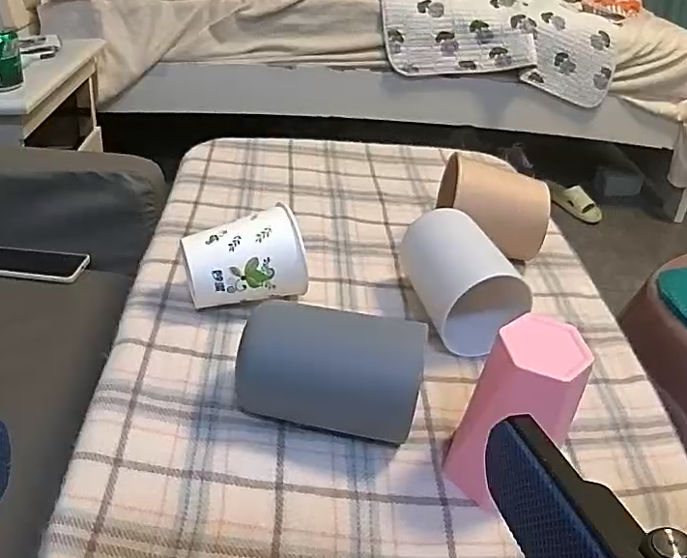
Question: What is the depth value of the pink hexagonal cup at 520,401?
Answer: 0.280 meters.

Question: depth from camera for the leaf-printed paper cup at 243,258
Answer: 0.406 meters.

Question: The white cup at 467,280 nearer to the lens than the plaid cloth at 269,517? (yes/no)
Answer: No.

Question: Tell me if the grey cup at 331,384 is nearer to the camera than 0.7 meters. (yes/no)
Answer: Yes.

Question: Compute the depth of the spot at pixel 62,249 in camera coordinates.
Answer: 0.790 meters.

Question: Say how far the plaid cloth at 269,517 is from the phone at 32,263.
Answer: 0.633 meters.

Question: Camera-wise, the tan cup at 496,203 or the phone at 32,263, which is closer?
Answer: The tan cup.

